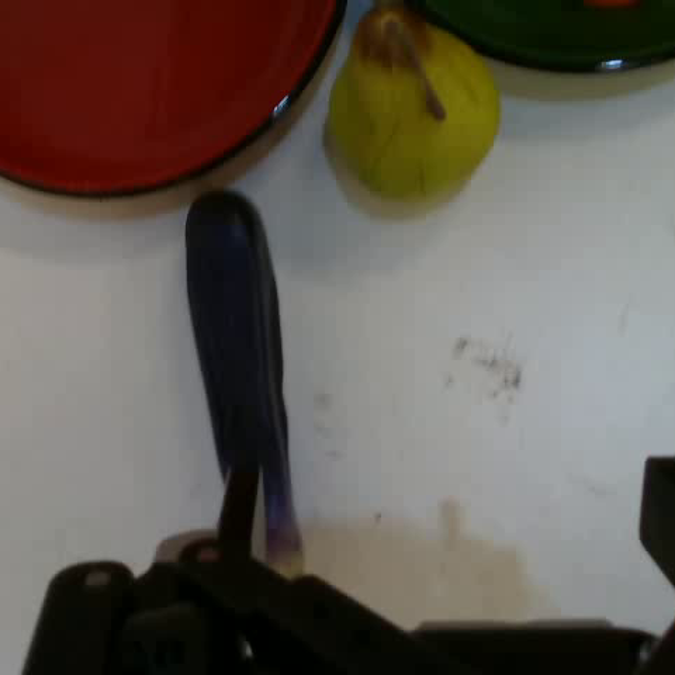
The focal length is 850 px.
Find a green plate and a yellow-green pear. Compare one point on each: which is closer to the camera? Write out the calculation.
Green plate: at (570, 35), depth ≈ 40.5 cm
Yellow-green pear: at (414, 106), depth ≈ 35.1 cm
Depths: 35.1 < 40.5
Closer: yellow-green pear
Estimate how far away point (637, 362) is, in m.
0.395
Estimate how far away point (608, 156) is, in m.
0.410
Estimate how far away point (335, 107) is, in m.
0.386
